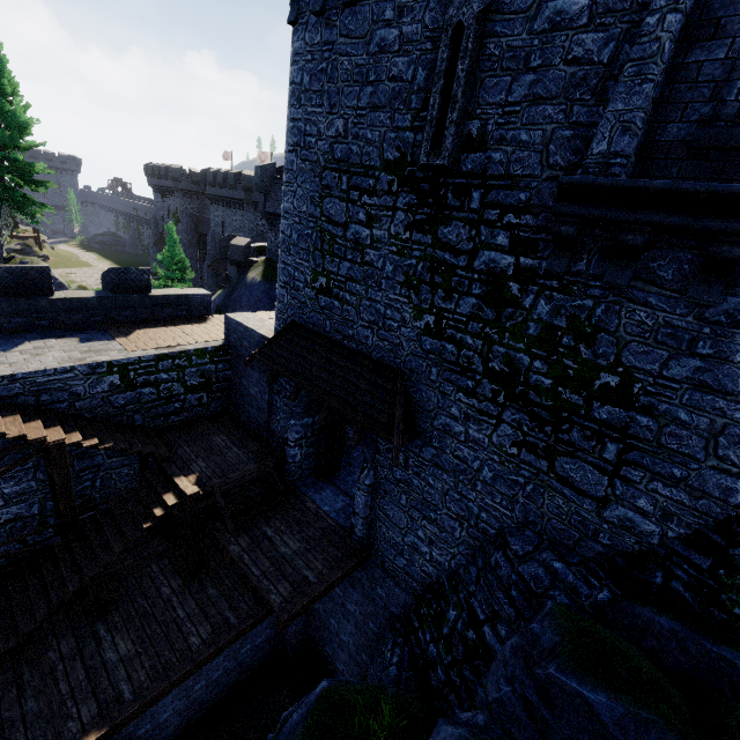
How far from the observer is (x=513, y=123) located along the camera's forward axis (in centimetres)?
617

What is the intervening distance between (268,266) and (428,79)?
24.1 m

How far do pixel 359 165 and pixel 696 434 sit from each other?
810 cm

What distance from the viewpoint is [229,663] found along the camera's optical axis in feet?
38.4

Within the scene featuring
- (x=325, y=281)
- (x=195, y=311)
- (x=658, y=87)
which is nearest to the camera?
(x=658, y=87)

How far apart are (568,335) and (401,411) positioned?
3.68 metres

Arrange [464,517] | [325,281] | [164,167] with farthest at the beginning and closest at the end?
[164,167]
[325,281]
[464,517]

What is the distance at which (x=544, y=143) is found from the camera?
593cm

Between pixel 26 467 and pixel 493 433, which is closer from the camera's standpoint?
pixel 493 433

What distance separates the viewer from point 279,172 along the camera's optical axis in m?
29.8

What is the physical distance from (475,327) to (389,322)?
2.19 m

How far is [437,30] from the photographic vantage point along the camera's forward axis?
22.1ft

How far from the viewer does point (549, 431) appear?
670 cm

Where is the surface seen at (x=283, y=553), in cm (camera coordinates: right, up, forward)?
(-236, -501, 1012)

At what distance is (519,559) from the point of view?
7207 millimetres

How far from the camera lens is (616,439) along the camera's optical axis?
19.7 ft

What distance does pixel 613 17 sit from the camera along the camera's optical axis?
510cm

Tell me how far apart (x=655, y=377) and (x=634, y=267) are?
1661mm

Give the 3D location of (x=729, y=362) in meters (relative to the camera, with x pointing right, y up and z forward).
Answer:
(4.81, 0.10, 4.95)

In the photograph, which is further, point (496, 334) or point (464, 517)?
point (464, 517)

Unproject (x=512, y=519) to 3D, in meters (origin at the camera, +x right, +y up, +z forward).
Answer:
(2.90, -3.04, 7.51)

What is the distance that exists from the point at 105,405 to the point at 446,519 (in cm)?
1057

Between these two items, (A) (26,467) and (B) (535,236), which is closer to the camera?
(B) (535,236)
